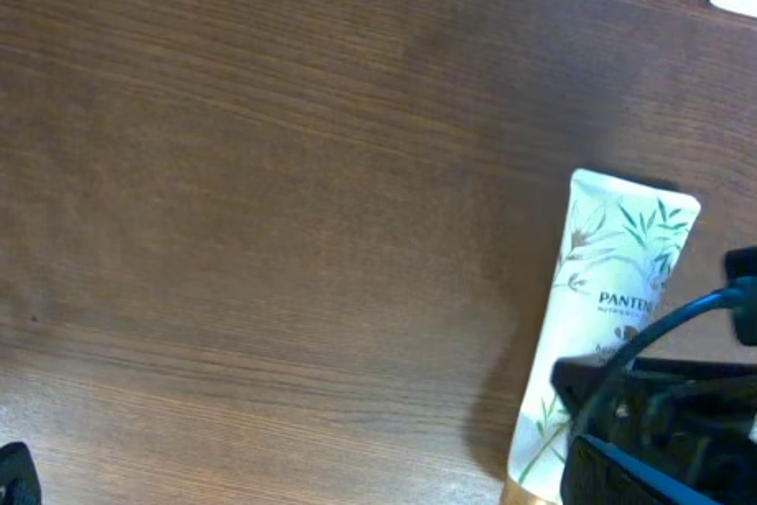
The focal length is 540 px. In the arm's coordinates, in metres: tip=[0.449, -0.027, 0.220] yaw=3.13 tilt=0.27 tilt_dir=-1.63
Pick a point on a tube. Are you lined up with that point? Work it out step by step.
Tube: at (629, 221)
Going straight down, the gripper lands at: (299, 264)
Offset right in the picture ≈ 0.184 m
Offset up in the picture ≈ 0.030 m
Picture right, in the arm's axes = (cos(yaw), sin(yaw)) = (cos(3.13), sin(3.13)) = (-1.000, 0.012)
Picture up, in the arm's axes = (-sin(yaw), cos(yaw)) = (-0.012, -1.000)
Move = offset right × picture right + offset up × picture up = 0.184 × (-1.000, 0.012) + 0.030 × (-0.012, -1.000) = (-0.184, -0.028) m
Target = tip + move = (0.449, -0.027) + (-0.184, -0.028) = (0.265, -0.055) m
Length of the move = √((-0.184)² + (-0.028)²) = 0.186 m
Lined up (within 0.02 m)? 0.186 ≥ 0.02, so no
